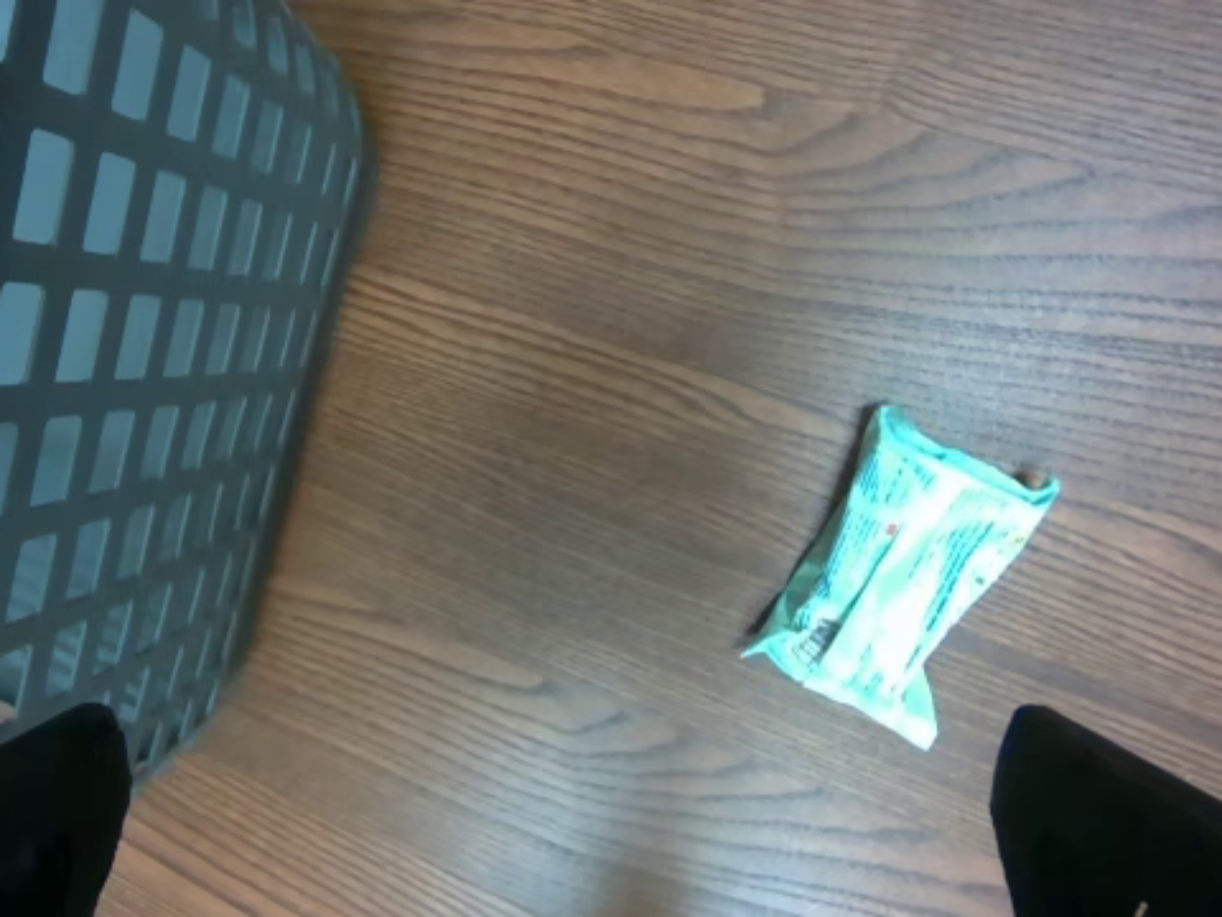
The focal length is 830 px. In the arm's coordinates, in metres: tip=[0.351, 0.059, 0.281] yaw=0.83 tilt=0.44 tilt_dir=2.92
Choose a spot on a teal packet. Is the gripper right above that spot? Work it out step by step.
Teal packet: pixel (925, 536)
Spot straight below the gripper: (686, 487)
Offset right in the picture ≈ 0.098 m
Offset up in the picture ≈ -0.016 m
Picture right, in the arm's axes = (cos(yaw), sin(yaw)) = (cos(0.83), sin(0.83)) = (0.675, 0.738)
Picture up, in the arm's axes = (-sin(yaw), cos(yaw)) = (-0.738, 0.675)
Move = offset right × picture right + offset up × picture up = 0.098 × (0.675, 0.738) + (-0.016) × (-0.738, 0.675) = (0.078, 0.062) m
New position = tip + move = (0.351, 0.059) + (0.078, 0.062) = (0.429, 0.121) m
Distance to move = √(0.078² + 0.062²) = 0.100 m
Lined up (within 0.02 m)? 0.100 ≥ 0.02, so no
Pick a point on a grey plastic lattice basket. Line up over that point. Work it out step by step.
Grey plastic lattice basket: pixel (64, 266)
Spot straight below the gripper: (686, 487)
Offset right in the picture ≈ -0.146 m
Offset up in the picture ≈ 0.074 m
Picture right, in the arm's axes = (cos(yaw), sin(yaw)) = (cos(0.83), sin(0.83)) = (0.675, 0.738)
Picture up, in the arm's axes = (-sin(yaw), cos(yaw)) = (-0.738, 0.675)
Move = offset right × picture right + offset up × picture up = -0.146 × (0.675, 0.738) + 0.074 × (-0.738, 0.675) = (-0.153, -0.058) m
New position = tip + move = (0.351, 0.059) + (-0.153, -0.058) = (0.198, 0.001) m
Distance to move = √((-0.153)² + (-0.058)²) = 0.164 m
Lined up already (within 0.02 m)? 0.164 ≥ 0.02, so no
